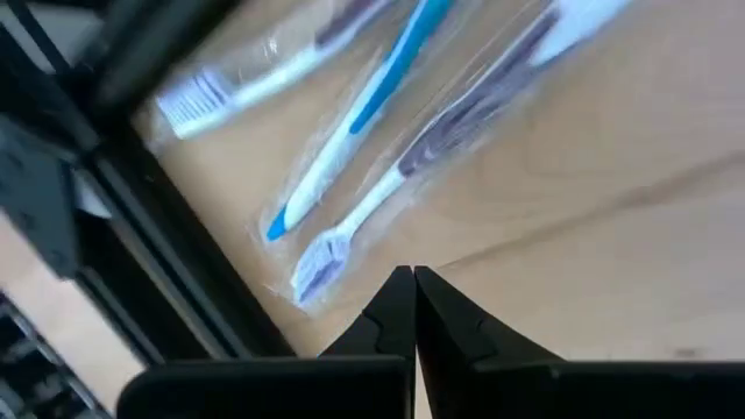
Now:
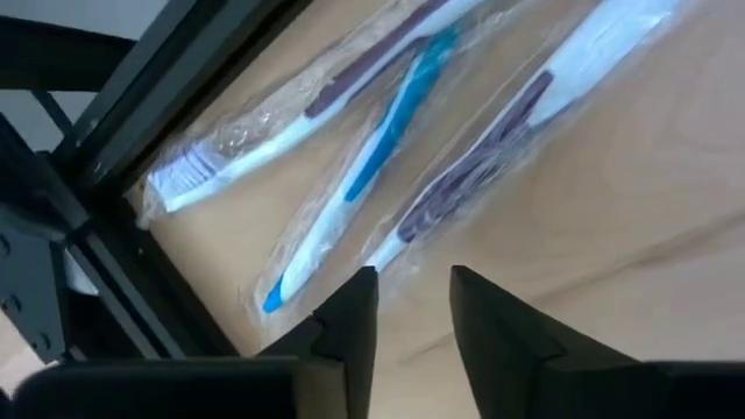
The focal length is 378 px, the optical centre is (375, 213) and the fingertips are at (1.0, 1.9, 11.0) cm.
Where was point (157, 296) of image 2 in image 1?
[166, 220]
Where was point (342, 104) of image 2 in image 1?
[353, 33]
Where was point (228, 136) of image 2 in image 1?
[239, 62]
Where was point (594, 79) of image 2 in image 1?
[601, 18]
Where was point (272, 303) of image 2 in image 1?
[276, 231]
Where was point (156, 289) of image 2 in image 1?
[165, 213]
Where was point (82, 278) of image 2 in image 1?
[93, 200]
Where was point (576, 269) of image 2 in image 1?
[566, 208]
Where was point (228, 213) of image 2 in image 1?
[236, 143]
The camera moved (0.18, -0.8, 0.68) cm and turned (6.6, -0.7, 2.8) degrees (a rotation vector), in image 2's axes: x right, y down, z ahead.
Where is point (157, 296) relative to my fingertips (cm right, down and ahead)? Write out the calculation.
In image 1: (166, 220)
Lens distortion: small
Without the rotation = (166, 220) rotated by (-6.6, 0.7, -2.8) degrees = (172, 274)
Shift in y = 274 - 296 = -22 px
Pixels from centre = 274 - 213 = 61 px
Depth = (focal length · move down - pixels from centre · move ahead) / shift = (378 · (-0.8) - 61 · 0.68) / (-22) = (-302.4 - 41.48) / (-22) = -343.88 / (-22) = 15.6 cm
Right of the camera = (x - centre x) · depth / focal length = (157 - 375) · 15.6 / 378 = -9.0 cm
Down from the camera = (y - centre y) · depth / focal length = (296 - 213) · 15.6 / 378 = 3.4 cm
Offset = (right, down, depth) - fingertips = (-9.0, 3.4, 15.6) - (1.0, 1.9, 11.0) = (-10.0, 1.5, 4.6) cm
Between the fingers? no
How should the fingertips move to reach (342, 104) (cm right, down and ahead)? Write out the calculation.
In image 1: (353, 33)
Lens distortion: small
Without the rotation = (353, 33) rotated by (-6.6, 0.7, -2.8) degrees = (351, 85)
Shift in y = 85 - 104 = -19 px
Pixels from centre = 85 - 213 = -128 px
Depth = (focal length · move down - pixels from centre · move ahead) / shift = (378 · (-0.8) - (-128) · 0.68) / (-19) = (-302.4 - (-87.04)) / (-19) = -215.36 / (-19) = 11.3 cm
Right of the camera = (x - centre x) · depth / focal length = (342 - 375) · 11.3 / 378 = -1.0 cm
Down from the camera = (y - centre y) · depth / focal length = (104 - 213) · 11.3 / 378 = -3.3 cm
Offset = (right, down, depth) - fingertips = (-1.0, -3.3, 11.3) - (1.0, 1.9, 11.0) = (-2.0, -5.2, 0.3) cm
Between the fingers? no
